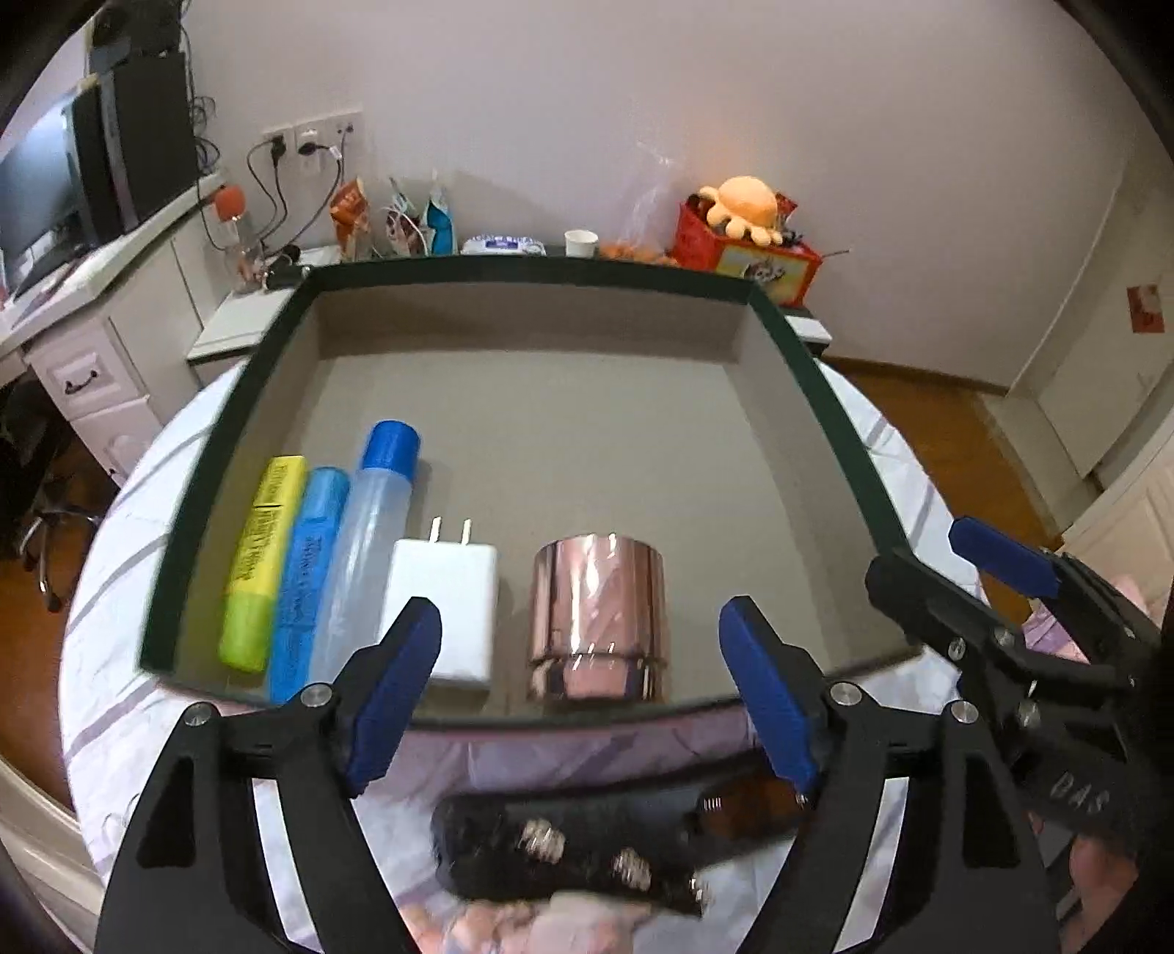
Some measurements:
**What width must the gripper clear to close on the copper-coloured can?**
4.1 centimeters

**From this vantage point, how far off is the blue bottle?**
16.2 centimeters

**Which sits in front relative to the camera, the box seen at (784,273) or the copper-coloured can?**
the copper-coloured can

